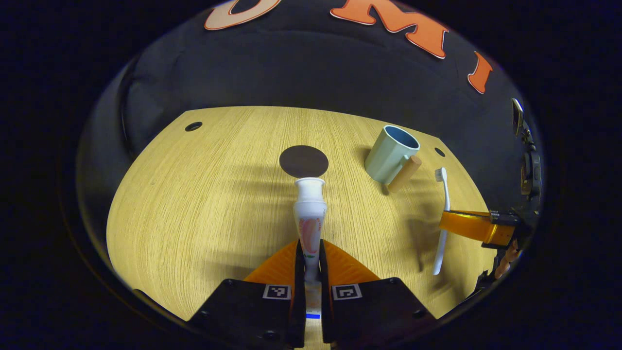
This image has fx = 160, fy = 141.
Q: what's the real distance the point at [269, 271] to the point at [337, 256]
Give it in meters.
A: 0.055 meters.
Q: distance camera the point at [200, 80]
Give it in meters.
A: 0.351 meters.
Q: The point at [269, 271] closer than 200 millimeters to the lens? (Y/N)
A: Y.
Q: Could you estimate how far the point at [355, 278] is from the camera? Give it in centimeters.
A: 7.7 centimeters.
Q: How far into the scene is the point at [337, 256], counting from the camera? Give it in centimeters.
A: 10.9 centimeters.
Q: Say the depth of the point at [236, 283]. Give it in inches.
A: 2.4 inches.
